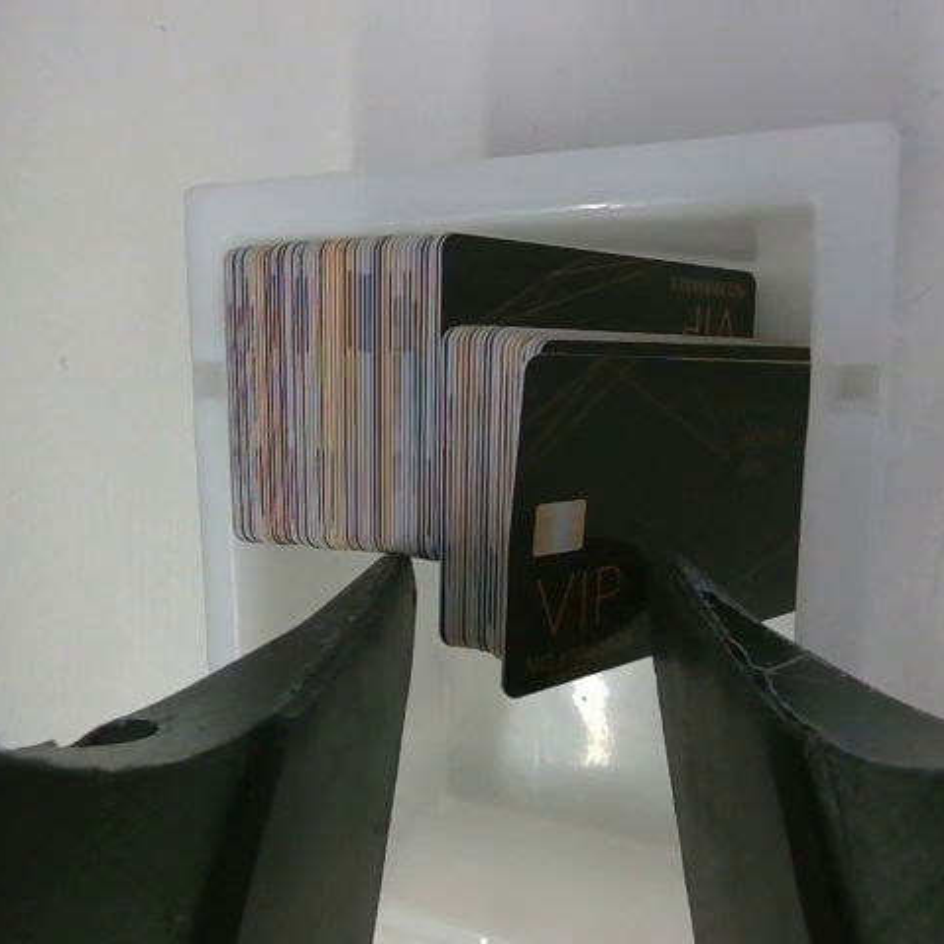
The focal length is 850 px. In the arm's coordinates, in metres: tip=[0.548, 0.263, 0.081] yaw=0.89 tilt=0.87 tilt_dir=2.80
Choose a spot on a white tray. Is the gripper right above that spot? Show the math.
White tray: at (531, 856)
Spot straight below the gripper: (527, 570)
Gap right in the picture ≈ -0.028 m
Gap up in the picture ≈ -0.094 m
Picture right, in the arm's axes = (cos(yaw), sin(yaw)) = (cos(0.89), sin(0.89)) = (0.629, 0.777)
Picture up, in the arm's axes = (-sin(yaw), cos(yaw)) = (-0.777, 0.629)
Move = gap right * picture right + gap up * picture up = -0.028 * (0.629, 0.777) + (-0.094) * (-0.777, 0.629) = (0.055, -0.081) m
Goal = tip + move = (0.548, 0.263) + (0.055, -0.081) = (0.603, 0.182) m
Distance to move = sqrt(0.055^2 + (-0.081)^2) = 0.098 m
Lined up (within 0.02 m)? 0.098 >= 0.02, so no
